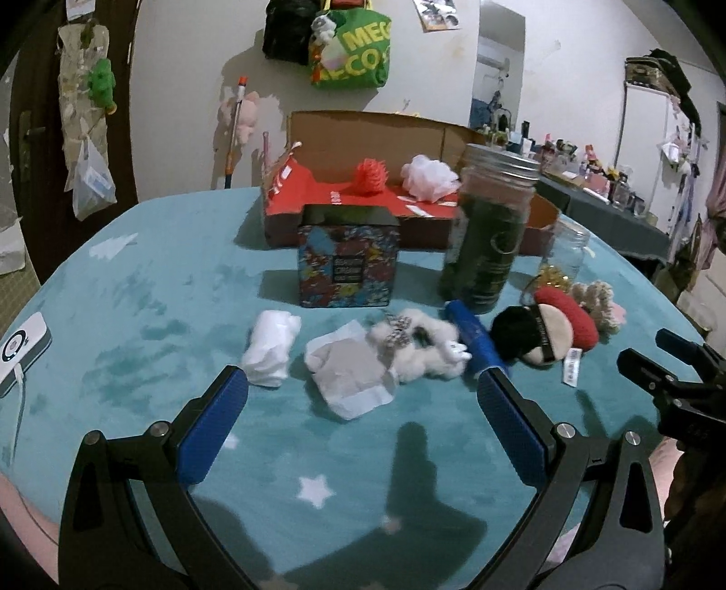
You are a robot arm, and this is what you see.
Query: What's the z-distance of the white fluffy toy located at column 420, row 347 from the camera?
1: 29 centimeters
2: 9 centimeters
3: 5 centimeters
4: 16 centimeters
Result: 4
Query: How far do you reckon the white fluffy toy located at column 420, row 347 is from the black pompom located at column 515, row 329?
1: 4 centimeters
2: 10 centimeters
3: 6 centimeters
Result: 3
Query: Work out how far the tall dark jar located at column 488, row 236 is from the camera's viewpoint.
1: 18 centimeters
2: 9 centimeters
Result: 1
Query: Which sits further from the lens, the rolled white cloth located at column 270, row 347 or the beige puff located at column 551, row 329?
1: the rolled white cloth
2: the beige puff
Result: 2
